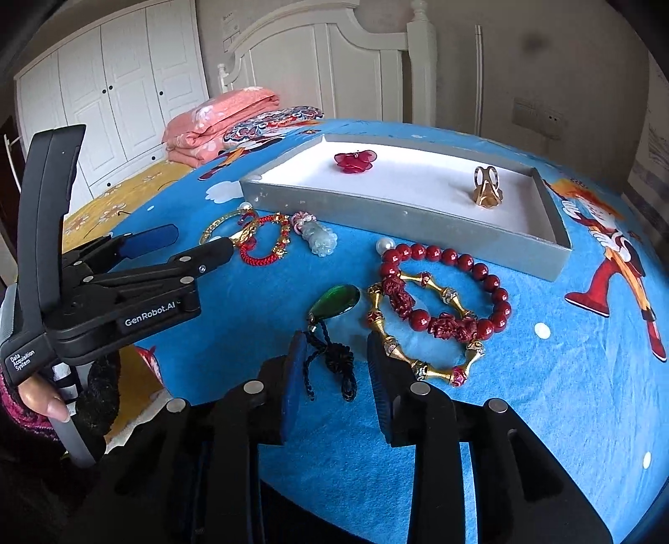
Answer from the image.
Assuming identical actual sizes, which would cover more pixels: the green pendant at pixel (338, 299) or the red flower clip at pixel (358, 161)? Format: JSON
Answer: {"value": "the green pendant"}
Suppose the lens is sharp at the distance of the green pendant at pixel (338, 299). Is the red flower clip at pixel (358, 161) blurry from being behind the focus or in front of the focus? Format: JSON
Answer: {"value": "behind the focus"}
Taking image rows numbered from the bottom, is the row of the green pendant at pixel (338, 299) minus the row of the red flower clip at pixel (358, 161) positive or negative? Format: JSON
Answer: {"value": "negative"}
